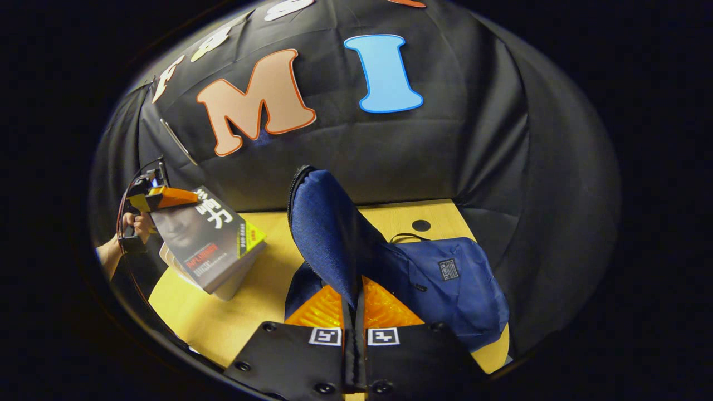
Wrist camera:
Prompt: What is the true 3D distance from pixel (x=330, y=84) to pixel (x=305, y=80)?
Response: Around 7.0 centimetres, point to point.

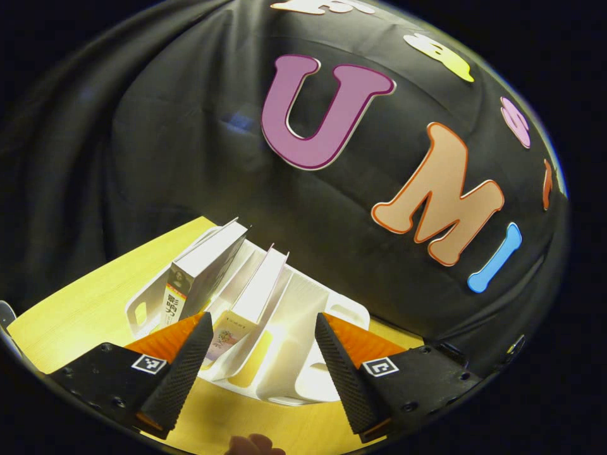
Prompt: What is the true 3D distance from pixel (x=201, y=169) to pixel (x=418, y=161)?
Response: Around 57.1 centimetres, point to point.

